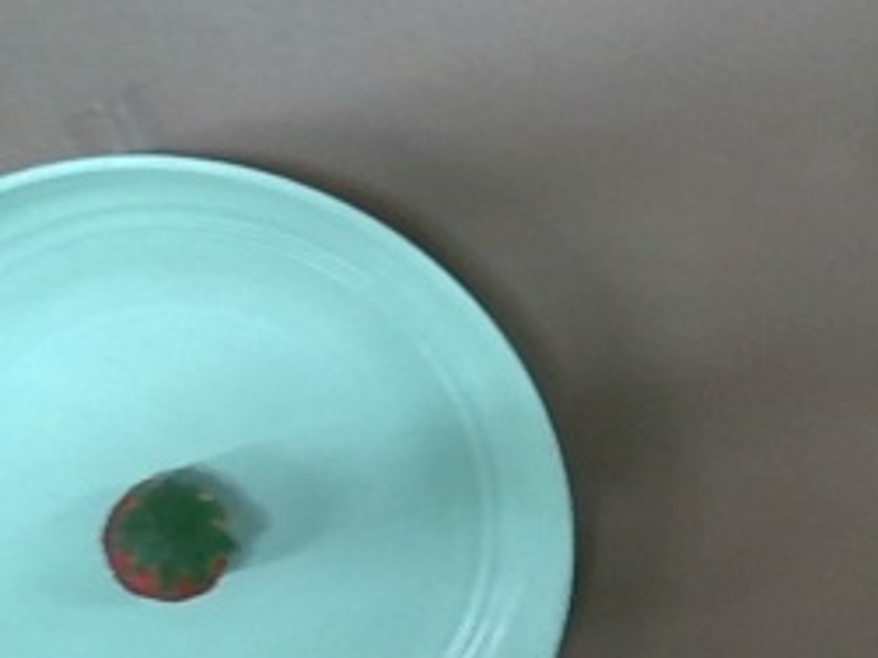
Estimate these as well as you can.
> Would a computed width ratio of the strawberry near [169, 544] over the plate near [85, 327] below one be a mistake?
No.
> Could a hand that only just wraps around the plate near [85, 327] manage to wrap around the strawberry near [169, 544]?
Yes.
